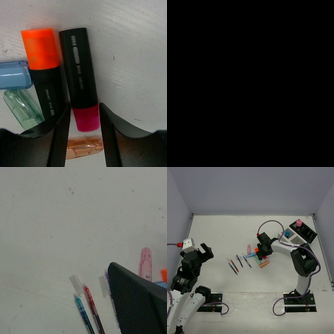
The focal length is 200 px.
To bring the tool in line with the red pen at (96,314), nudge it right.
The gripper's remaining advance to be level with the red pen at (96,314) is 7.6 cm.
The approach-axis offset between the TCP and the blue pen at (89,325) is 5.6 cm.
The lateral correction needed for the blue pen at (89,325) is to the right.
